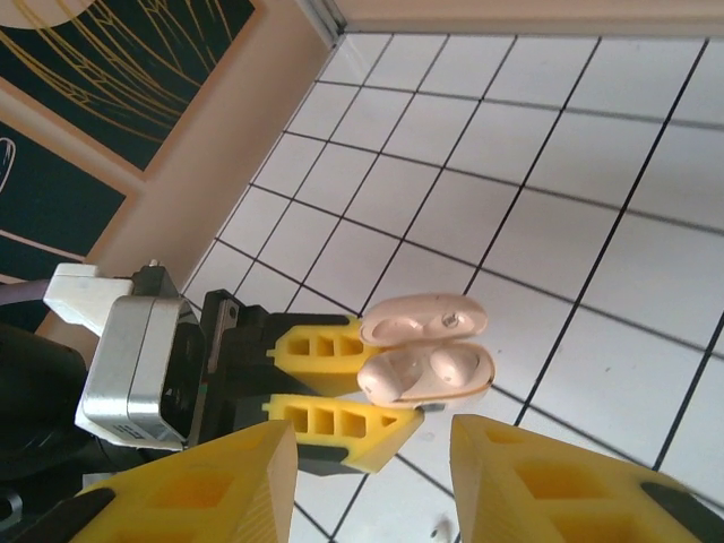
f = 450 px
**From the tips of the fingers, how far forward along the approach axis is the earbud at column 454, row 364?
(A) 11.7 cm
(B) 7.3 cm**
(B) 7.3 cm

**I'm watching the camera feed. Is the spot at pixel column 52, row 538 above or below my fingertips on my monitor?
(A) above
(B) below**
(B) below

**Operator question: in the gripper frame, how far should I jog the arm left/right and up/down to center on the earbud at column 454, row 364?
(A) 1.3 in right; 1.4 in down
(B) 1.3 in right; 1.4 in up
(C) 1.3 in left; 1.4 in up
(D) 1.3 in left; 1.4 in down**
(A) 1.3 in right; 1.4 in down

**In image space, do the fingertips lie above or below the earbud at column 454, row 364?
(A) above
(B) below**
(B) below

